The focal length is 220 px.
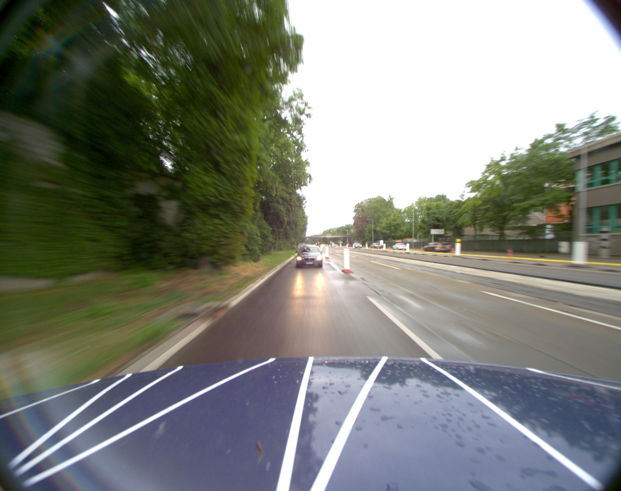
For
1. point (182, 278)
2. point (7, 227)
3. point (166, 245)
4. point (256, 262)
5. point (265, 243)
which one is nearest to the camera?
point (7, 227)

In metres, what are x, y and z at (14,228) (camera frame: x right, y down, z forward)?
(-6.95, -0.46, 5.11)

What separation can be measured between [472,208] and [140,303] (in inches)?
1434

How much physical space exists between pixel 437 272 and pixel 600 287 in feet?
13.8

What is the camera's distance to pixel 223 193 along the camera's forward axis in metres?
8.12

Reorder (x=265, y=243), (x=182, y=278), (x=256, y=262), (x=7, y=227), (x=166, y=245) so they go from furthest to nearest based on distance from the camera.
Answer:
(x=265, y=243)
(x=256, y=262)
(x=166, y=245)
(x=182, y=278)
(x=7, y=227)

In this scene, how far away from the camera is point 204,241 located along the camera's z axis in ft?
26.3

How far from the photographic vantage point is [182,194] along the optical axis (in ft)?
31.5

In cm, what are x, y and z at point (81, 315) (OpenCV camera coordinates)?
(-428, 125, 405)

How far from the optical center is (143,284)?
5.96m

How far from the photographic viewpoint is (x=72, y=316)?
4345 mm

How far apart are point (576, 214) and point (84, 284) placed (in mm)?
36568

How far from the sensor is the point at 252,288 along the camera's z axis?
7662mm

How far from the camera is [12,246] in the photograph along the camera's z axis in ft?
16.8

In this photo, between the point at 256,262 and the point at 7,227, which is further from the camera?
the point at 256,262

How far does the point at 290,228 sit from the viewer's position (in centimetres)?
4179

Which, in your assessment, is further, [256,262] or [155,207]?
[256,262]

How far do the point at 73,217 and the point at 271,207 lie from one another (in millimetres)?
24052

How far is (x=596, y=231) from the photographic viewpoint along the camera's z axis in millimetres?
20212

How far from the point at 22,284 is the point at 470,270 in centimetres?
1510

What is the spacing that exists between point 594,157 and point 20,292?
124 ft

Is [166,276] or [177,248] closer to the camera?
[166,276]

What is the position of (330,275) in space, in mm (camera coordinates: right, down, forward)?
(766, 1148, 9091)
